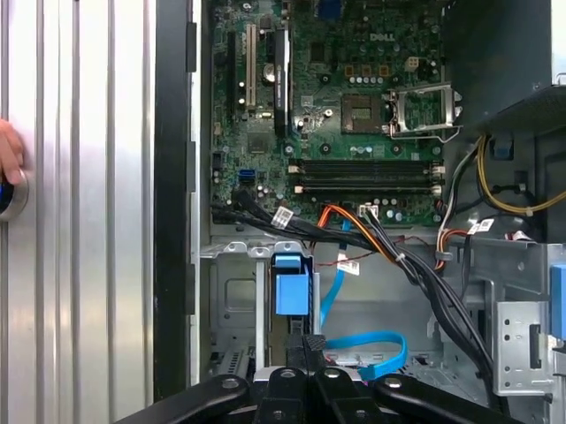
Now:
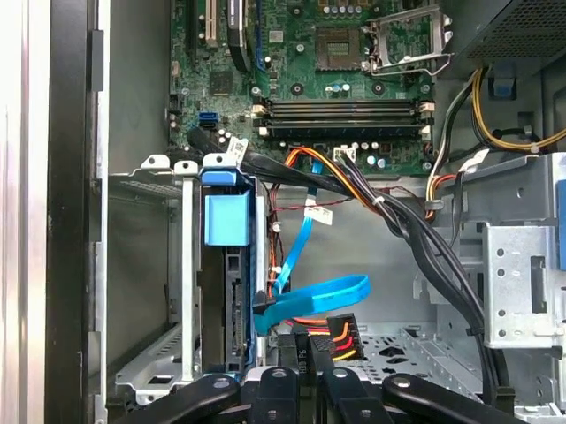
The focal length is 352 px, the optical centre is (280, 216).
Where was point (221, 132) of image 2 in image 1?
[259, 187]
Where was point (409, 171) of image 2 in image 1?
[422, 222]
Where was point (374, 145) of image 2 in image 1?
[393, 201]
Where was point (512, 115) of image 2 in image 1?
[509, 173]
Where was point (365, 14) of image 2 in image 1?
[385, 83]
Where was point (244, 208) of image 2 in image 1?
[307, 285]
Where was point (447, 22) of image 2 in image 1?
[457, 98]
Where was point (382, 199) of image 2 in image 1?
[403, 255]
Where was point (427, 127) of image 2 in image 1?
[439, 187]
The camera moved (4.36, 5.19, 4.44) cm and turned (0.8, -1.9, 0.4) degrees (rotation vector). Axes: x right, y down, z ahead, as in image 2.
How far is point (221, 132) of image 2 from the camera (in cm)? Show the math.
In image 1: (259, 187)
Lens distortion: small
With the camera's turn undone = (259, 187) rotated by (-0.8, 1.9, -0.4) degrees = (271, 192)
Parallax in y = 192 − 132 = 60 px
Pixels from centre = 192 − 216 = -24 px
Depth = (focal length × move down − pixels from centre × move ahead) / parallax = (352 × 5.19 − (-24) × 4.44) / 60 = (1826.88 − (-106.56)) / 60 = 1933.44 / 60 = 32.2 cm
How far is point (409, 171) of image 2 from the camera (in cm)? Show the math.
In image 1: (422, 222)
Lens distortion: small
With the camera's turn undone = (422, 222) rotated by (-0.8, 1.9, -0.4) degrees = (436, 226)
Parallax in y = 226 − 171 = 55 px
Pixels from centre = 226 − 216 = 10 px
Depth = (focal length × move down − pixels from centre × move ahead) / parallax = (352 × 5.19 − 10 × 4.44) / 55 = (1826.88 − 44.4) / 55 = 1782.48 / 55 = 32.4 cm
